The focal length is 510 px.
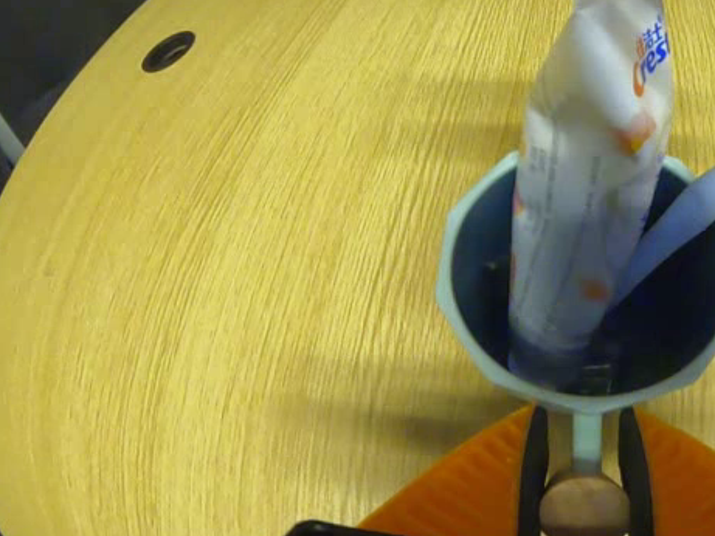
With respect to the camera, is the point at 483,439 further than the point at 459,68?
No

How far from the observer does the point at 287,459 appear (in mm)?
246

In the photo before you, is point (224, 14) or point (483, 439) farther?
point (224, 14)

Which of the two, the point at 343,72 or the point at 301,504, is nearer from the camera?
the point at 301,504

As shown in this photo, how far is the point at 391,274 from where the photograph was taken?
264 millimetres

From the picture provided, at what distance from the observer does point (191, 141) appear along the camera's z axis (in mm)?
357

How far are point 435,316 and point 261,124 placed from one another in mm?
200

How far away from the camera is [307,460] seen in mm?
242

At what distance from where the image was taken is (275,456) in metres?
0.25

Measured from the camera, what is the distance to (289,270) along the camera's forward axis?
0.28 metres

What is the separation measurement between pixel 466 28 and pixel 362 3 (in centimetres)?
10.6

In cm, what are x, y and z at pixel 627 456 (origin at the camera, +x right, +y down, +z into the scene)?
(6.6, 6.2, 11.3)

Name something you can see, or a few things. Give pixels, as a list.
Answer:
- cup (686, 321)

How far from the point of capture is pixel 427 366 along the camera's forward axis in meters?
0.24

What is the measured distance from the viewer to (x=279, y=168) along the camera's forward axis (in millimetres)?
318

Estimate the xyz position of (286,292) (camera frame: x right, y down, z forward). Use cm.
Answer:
(-4.1, 1.6, 28.1)

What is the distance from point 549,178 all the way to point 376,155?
0.21 metres

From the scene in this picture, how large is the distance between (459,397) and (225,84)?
31.6 cm
